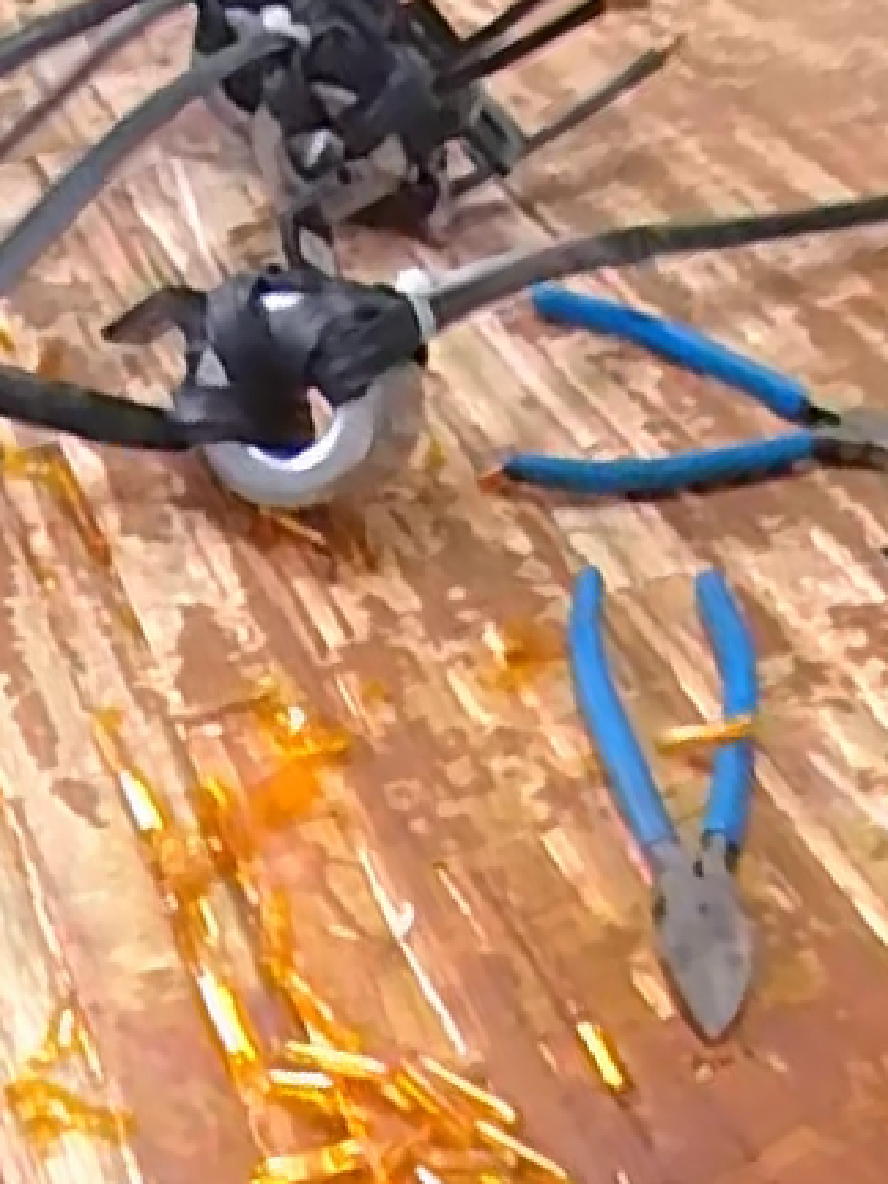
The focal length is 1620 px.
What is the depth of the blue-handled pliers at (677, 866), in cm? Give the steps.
Opposite edges: (694, 582), (741, 1012)
Real span across the line of sight ≈ 11.3 cm
Apparent span = √((741 − 694)² + (1012 − 582)²) = 433 px
Distance = focal length × real span ÷ apparent span = 1620 × 11.3 ÷ 433 = 42.3 cm
